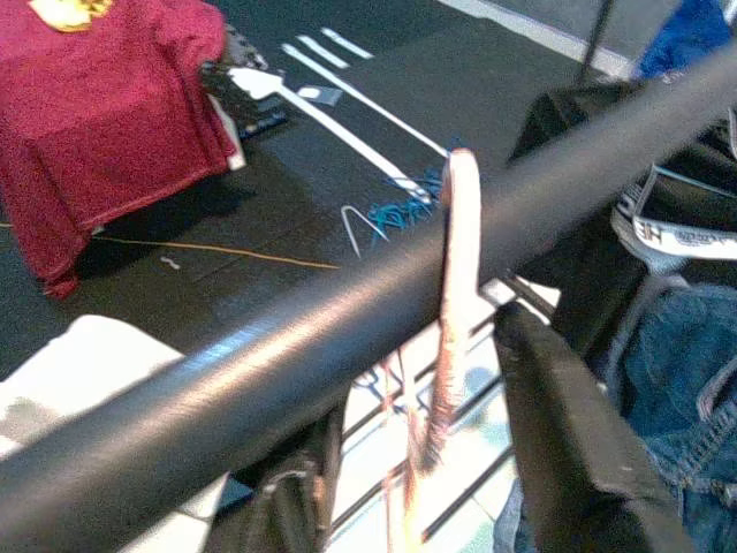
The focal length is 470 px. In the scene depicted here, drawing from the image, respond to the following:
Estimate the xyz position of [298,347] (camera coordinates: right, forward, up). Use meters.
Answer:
(-0.014, 0.087, -0.013)

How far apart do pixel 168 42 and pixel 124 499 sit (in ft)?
3.612

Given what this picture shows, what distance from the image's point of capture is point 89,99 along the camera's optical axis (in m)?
0.917

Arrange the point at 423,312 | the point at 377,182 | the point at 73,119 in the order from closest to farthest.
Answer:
1. the point at 423,312
2. the point at 73,119
3. the point at 377,182

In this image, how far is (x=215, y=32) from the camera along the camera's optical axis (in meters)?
1.052

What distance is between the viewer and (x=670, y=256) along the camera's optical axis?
0.449 metres

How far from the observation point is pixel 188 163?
105.6 centimetres

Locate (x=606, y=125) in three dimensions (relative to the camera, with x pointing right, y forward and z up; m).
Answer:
(0.068, 0.136, 0.044)

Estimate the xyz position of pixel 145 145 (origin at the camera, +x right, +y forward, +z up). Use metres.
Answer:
(-0.480, 0.983, 0.276)

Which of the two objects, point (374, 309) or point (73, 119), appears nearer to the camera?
point (374, 309)

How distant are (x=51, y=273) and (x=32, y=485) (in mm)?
1181

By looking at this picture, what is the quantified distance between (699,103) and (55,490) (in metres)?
0.202

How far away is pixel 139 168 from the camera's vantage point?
99.2 centimetres

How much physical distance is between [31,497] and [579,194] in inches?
5.25

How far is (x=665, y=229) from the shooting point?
1.460 ft

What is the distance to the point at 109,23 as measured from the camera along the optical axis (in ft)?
3.153

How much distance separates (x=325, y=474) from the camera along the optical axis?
0.086m

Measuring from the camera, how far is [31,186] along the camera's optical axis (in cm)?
91.5

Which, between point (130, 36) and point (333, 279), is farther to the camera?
point (130, 36)

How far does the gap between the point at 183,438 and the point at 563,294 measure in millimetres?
538

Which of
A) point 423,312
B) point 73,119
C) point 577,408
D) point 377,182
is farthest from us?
point 377,182

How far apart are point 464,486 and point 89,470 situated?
87.9 cm

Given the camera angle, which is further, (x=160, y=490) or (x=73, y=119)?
(x=73, y=119)
